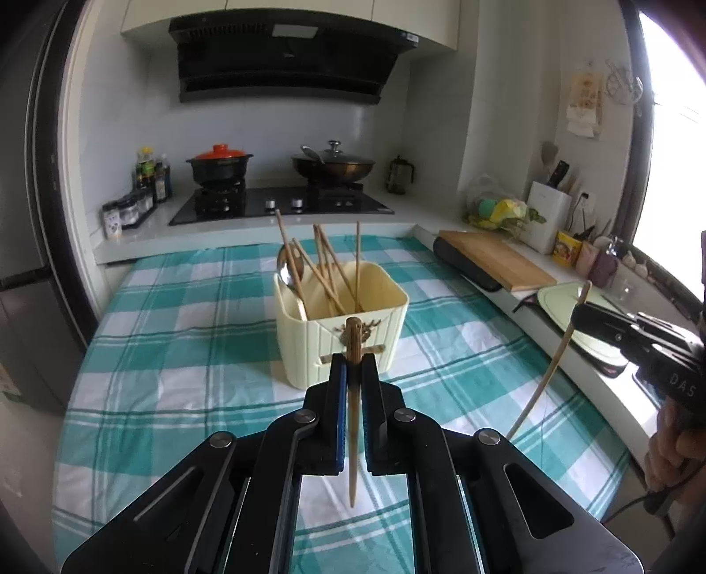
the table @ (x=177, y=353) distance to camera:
14.4 inches
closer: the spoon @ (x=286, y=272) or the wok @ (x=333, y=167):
the spoon
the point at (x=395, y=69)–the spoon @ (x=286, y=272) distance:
51.3 inches
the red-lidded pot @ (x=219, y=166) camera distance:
29.9 inches
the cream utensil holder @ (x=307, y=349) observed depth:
12.3 inches
